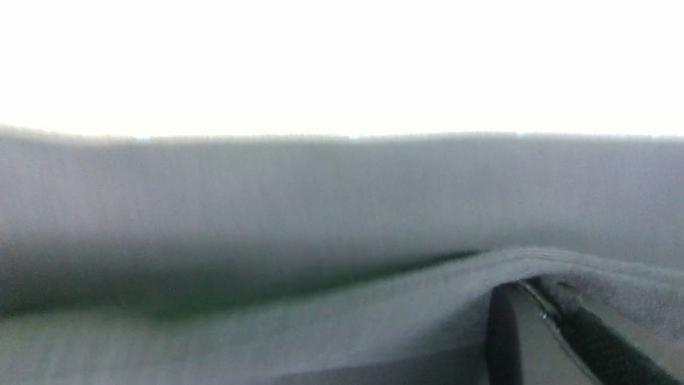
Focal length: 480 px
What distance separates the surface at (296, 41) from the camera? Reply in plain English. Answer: It's 0.107 m away.
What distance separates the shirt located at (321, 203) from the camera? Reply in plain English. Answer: It's 0.108 m away.
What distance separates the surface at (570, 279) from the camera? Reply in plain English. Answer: It's 0.115 m away.
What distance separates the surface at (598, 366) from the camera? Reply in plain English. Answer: It's 0.088 m away.
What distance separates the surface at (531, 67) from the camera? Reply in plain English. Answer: It's 0.124 m away.
